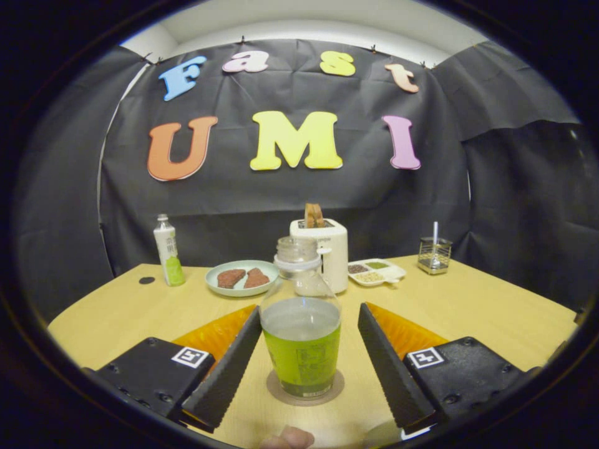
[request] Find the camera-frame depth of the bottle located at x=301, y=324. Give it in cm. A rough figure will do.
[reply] 12 cm
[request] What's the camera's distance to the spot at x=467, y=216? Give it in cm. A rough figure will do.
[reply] 77 cm
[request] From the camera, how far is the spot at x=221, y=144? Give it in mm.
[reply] 661 mm
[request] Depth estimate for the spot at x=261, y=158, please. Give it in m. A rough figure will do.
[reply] 0.69 m
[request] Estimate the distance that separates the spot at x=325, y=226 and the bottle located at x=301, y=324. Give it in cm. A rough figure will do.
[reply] 37 cm
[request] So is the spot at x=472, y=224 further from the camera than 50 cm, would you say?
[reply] yes
